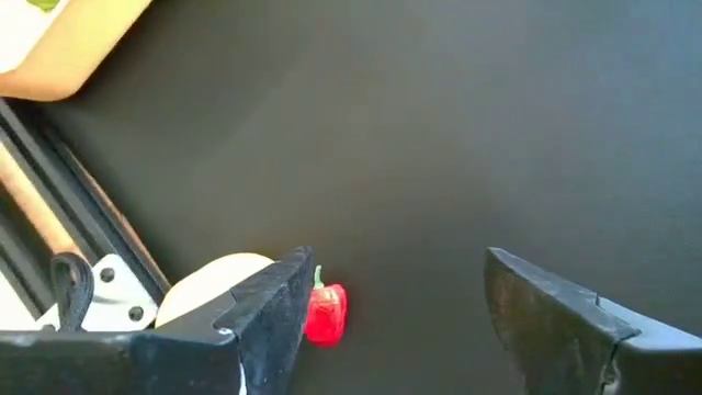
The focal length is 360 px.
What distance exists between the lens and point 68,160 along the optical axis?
240 millimetres

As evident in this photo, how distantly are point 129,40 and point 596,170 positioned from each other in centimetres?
31.2

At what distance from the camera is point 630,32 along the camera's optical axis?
0.662 ft

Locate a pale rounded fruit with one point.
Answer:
[215, 288]

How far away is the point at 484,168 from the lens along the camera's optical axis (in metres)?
0.214

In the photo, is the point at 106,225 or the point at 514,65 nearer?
the point at 514,65

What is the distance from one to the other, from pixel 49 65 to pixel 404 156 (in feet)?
0.742

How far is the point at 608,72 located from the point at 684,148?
2.38 inches

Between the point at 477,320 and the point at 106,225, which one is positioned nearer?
the point at 477,320

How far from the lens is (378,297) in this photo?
22.4cm

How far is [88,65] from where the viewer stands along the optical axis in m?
0.236

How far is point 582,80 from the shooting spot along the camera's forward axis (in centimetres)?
20.6

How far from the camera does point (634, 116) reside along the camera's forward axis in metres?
0.203

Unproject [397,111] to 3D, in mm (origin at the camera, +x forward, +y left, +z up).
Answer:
(220, -27, 55)

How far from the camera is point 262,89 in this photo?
23.0cm

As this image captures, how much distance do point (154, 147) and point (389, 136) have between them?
160mm

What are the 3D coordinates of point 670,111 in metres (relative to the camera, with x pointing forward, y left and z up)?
(0.200, -0.180, 0.051)

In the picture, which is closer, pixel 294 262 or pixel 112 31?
pixel 294 262
